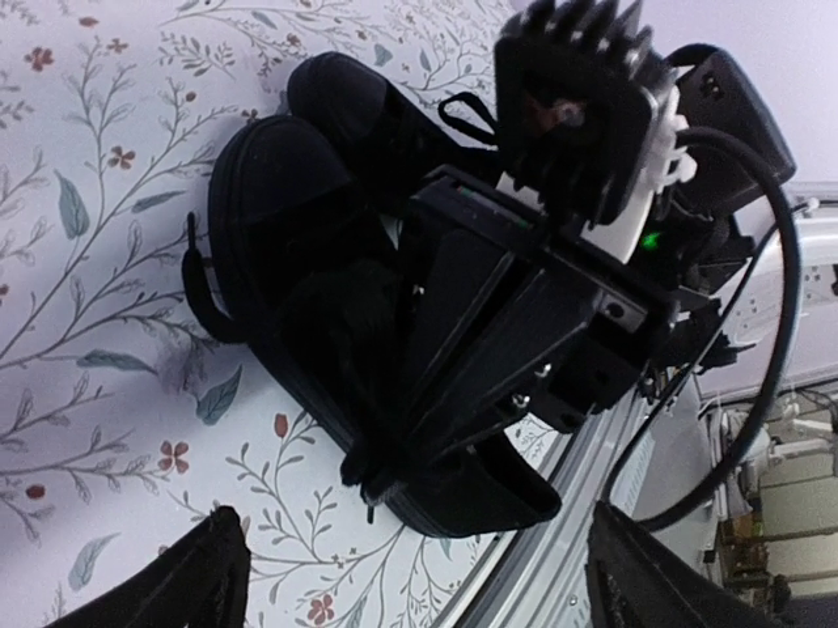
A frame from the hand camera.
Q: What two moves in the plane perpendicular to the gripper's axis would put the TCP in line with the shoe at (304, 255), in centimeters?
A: left by 4.9 cm and up by 2.7 cm
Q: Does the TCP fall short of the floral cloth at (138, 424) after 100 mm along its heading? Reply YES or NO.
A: NO
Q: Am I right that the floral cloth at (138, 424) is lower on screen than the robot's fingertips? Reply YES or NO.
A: NO
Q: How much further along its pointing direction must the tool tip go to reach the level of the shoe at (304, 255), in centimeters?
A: 11.7 cm
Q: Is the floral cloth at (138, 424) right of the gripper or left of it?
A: left
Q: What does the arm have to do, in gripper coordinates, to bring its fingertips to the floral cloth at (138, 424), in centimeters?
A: left by 11.4 cm, down by 2.3 cm and forward by 5.7 cm
